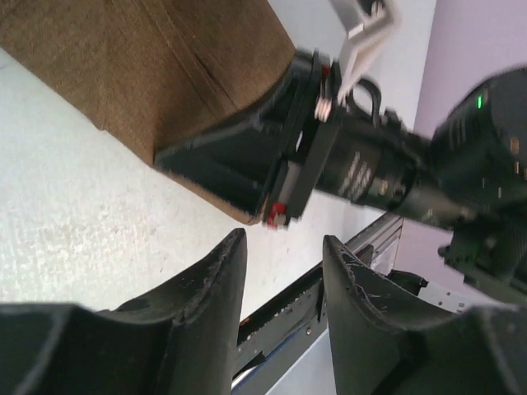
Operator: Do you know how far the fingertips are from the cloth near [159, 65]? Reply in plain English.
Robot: 158 millimeters, roughly.
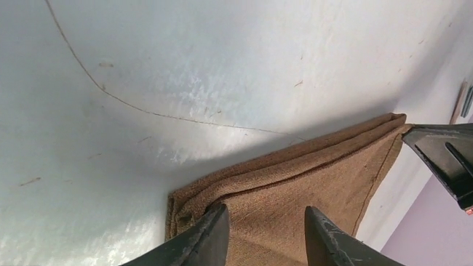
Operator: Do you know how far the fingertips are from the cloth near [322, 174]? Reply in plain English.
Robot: 76 millimeters, roughly.
